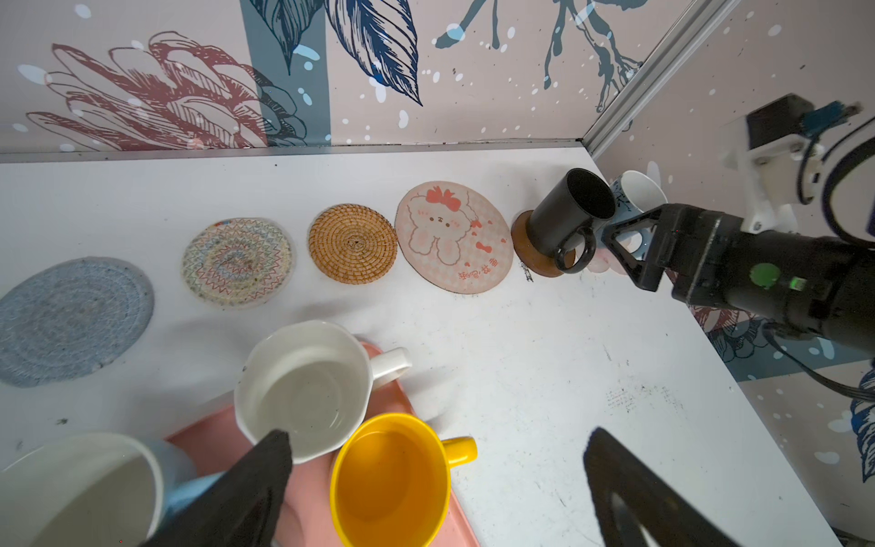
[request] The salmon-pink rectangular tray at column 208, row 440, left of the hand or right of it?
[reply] left
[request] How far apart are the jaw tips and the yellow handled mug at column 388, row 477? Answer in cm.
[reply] 23.5 centimeters
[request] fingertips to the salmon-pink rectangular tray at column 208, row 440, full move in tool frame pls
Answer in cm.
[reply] left 19.0 centimeters; down 15.2 centimeters; forward 11.3 centimeters
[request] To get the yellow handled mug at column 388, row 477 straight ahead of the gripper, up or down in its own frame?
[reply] down
